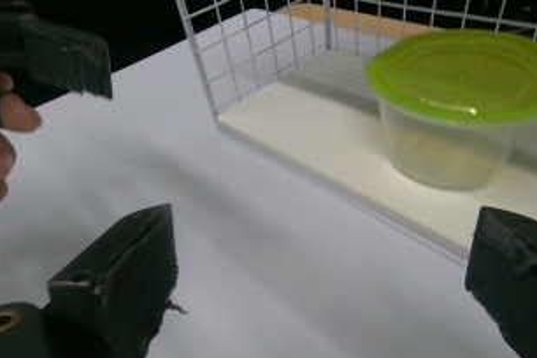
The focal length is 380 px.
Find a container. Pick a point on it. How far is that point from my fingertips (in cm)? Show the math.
Where the fingertips would meet: at (313, 232), depth ≈ 11.2 cm
Container: at (465, 83), depth ≈ 22.1 cm
Forward = object depth - fingertip depth = 22.1 - 11.2 = 10.9 cm
Right of the fingertips ≈ 9.7 cm
Down from the fingertips ≈ -8.0 cm
Distance = √(forward² + right² + down²) = √(10.9² + 9.7² + (-8.0)²) = 16.6 cm
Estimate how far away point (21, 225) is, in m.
0.286
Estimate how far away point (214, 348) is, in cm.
19.8
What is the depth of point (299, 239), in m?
0.242
